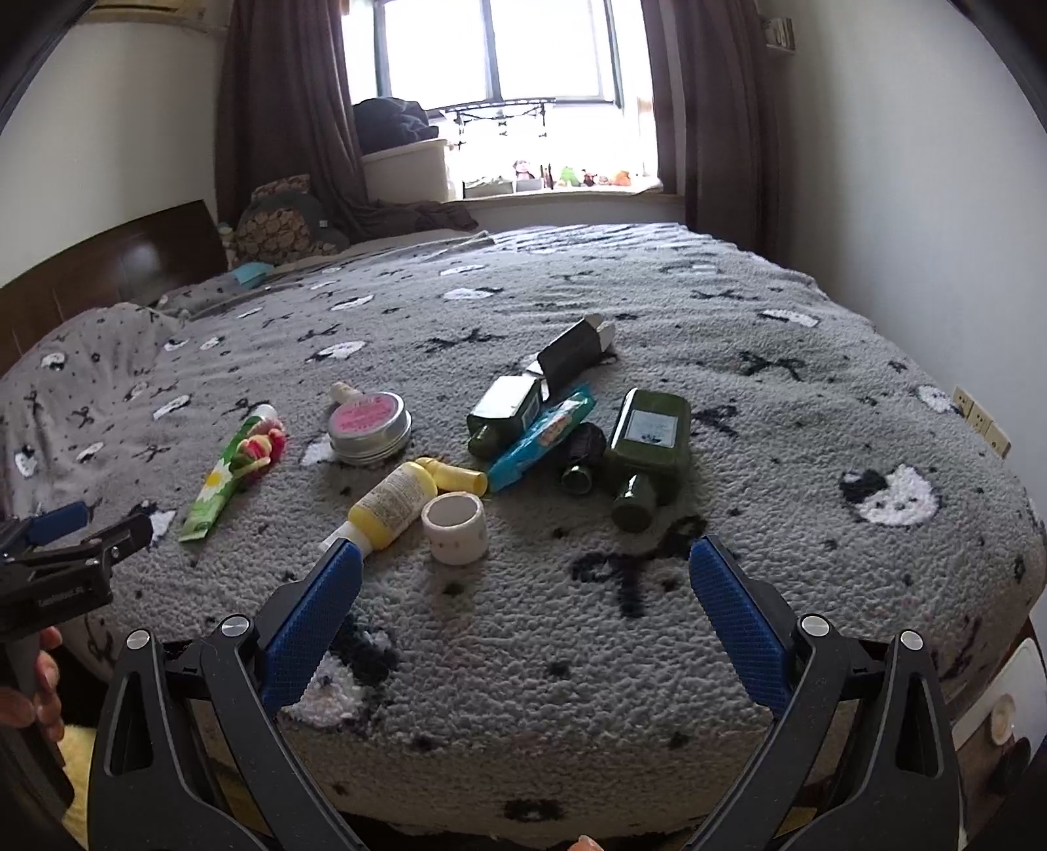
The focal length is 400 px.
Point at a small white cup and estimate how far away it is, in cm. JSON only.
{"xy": [456, 527], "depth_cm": 19.4}
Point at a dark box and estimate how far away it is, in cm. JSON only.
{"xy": [576, 354], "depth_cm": 35.6}
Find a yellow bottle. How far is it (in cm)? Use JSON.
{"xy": [392, 501], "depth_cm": 22.2}
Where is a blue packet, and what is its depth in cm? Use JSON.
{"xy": [543, 437], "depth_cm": 24.1}
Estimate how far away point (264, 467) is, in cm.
29.8
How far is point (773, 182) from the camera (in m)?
1.22
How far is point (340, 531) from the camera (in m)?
0.21
